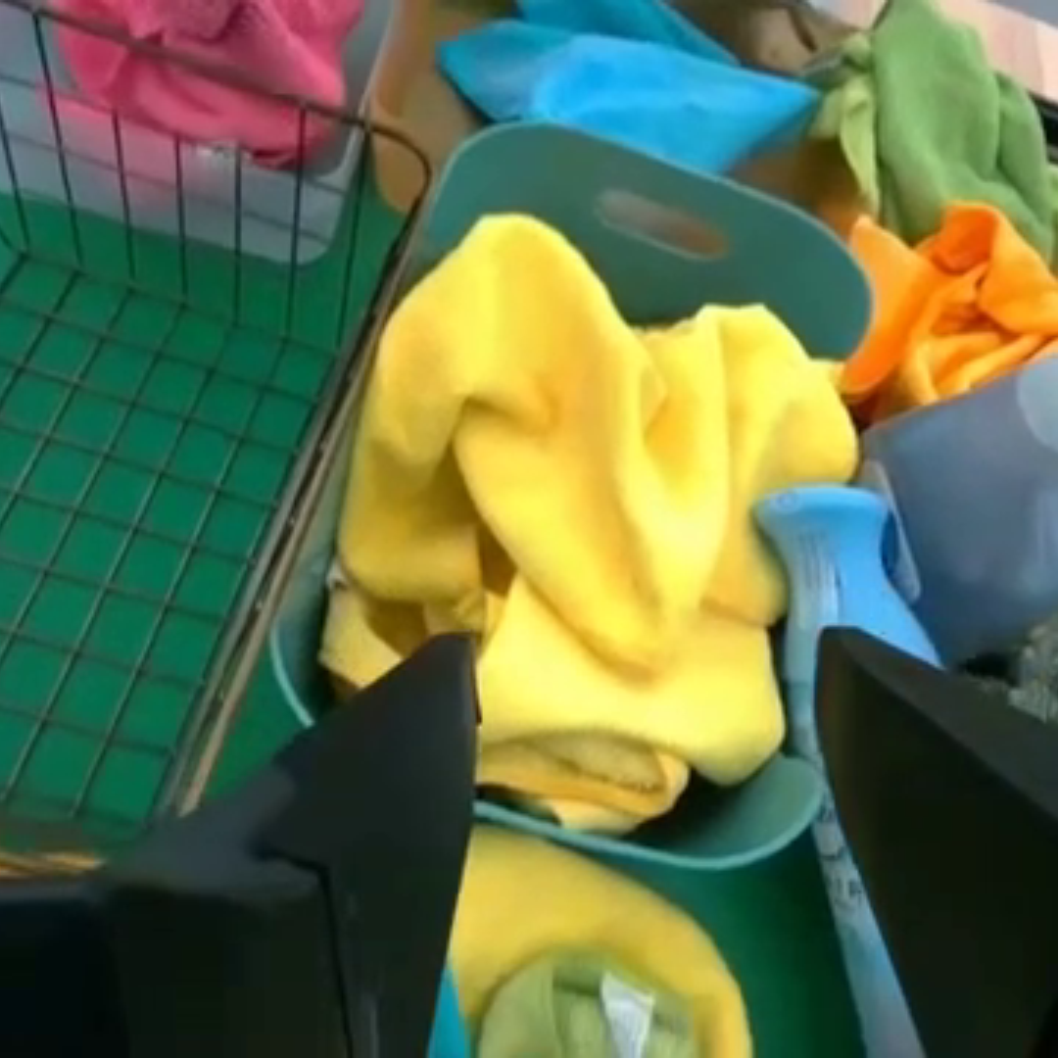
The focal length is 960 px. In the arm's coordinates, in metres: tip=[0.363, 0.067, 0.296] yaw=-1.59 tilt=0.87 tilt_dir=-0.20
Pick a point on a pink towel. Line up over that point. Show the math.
Pink towel: at (216, 107)
Where the gripper would land: (412, 932)
Gap right in the image ≈ -0.117 m
Gap up in the image ≈ 0.319 m
Image right, in the arm's axes = (cos(yaw), sin(yaw)) = (cos(-1.59), sin(-1.59)) = (-0.019, -1.000)
Image up, in the arm's axes = (-sin(yaw), cos(yaw)) = (1.000, -0.019)
Move = gap right × image right + gap up × image up = -0.117 × (-0.019, -1.000) + 0.319 × (1.000, -0.019) = (0.321, 0.111) m
Goal = tip + move = (0.363, 0.067) + (0.321, 0.111) = (0.684, 0.178) m
Length of the move = √(0.321² + 0.111²) = 0.340 m
Lined up already (within 0.02 m)? 0.340 ≥ 0.02, so no
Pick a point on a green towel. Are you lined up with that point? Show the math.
Green towel: at (574, 1009)
Where the gripper would land: (412, 932)
Gap right in the image ≈ 0.054 m
Gap up in the image ≈ -0.027 m
Image right, in the arm's axes = (cos(yaw), sin(yaw)) = (cos(-1.59), sin(-1.59)) = (-0.019, -1.000)
Image up, in the arm's axes = (-sin(yaw), cos(yaw)) = (1.000, -0.019)
Move = gap right × image right + gap up × image up = 0.054 × (-0.019, -1.000) + (-0.027) × (1.000, -0.019) = (-0.028, -0.053) m
Goal = tip + move = (0.363, 0.067) + (-0.028, -0.053) = (0.335, 0.014) m
Length of the move = √((-0.028)² + (-0.053)²) = 0.060 m
Lined up (within 0.02 m)? 0.060 ≥ 0.02, so no
